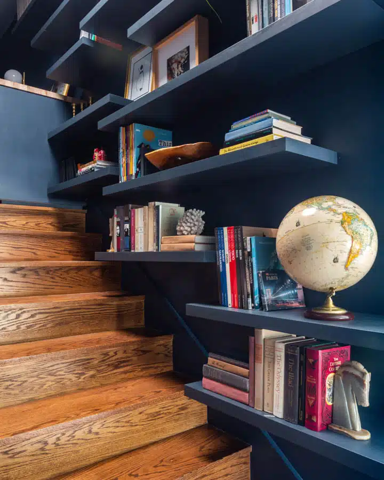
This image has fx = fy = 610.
What's farther from the viewpoint: the blue book near 222,266 or the horse head bookend near 350,399?
I'd go with the blue book.

How far off is the globe near 327,245 from the blue book near 222,266?
Roughly 1.6 feet in a straight line.

The globe near 327,245 — how wide is it in reality?
I'd put it at 1.1 feet.

need width of the horse head bookend near 350,399
About 0.3 feet.

Need the bigger of the horse head bookend near 350,399 and the blue book near 222,266.
The blue book is bigger in reality.

wondering how long the red book near 322,384 is
0.8 feet or so.

